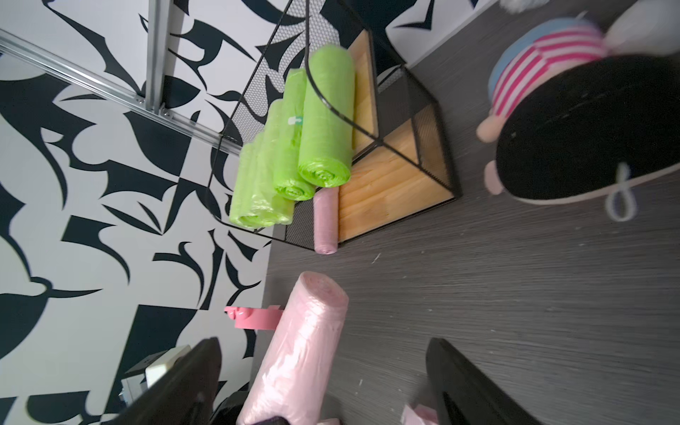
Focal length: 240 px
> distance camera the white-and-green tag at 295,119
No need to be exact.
The camera is 26 centimeters from the white-and-green tag at 295,119.
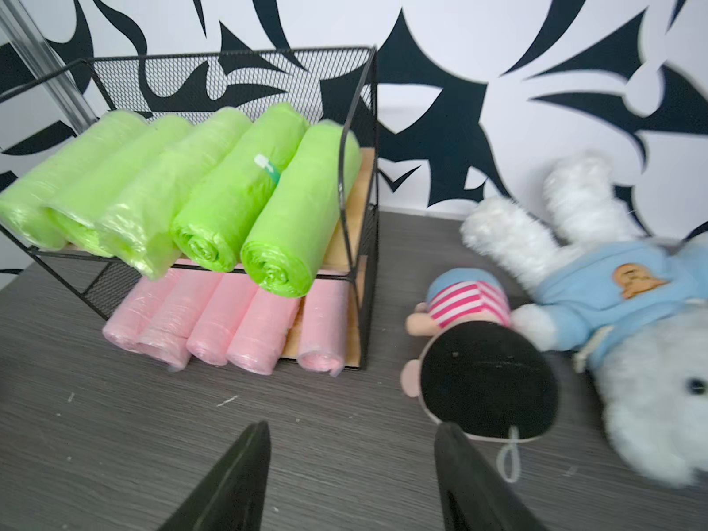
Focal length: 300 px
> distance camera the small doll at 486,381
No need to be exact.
The camera is 23 centimeters from the small doll at 486,381.
